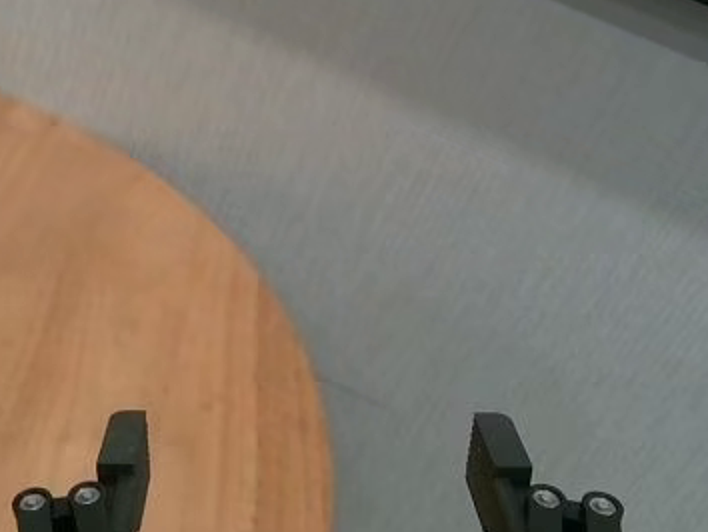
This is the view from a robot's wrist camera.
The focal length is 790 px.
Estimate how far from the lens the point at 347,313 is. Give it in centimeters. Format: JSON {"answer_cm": 59.8}
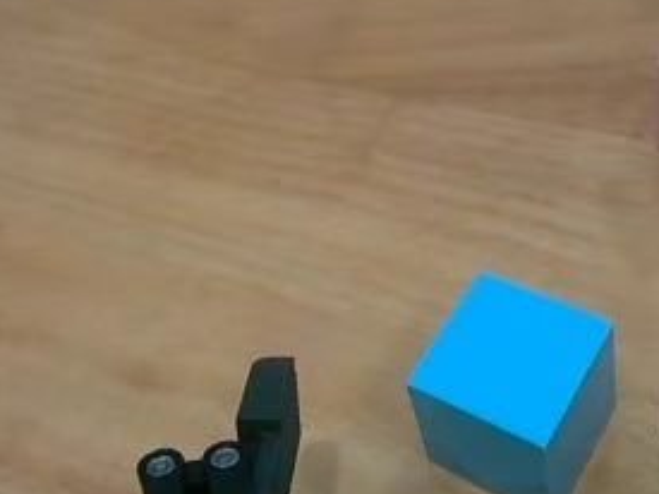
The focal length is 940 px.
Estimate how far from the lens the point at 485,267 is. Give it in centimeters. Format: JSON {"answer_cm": 23.2}
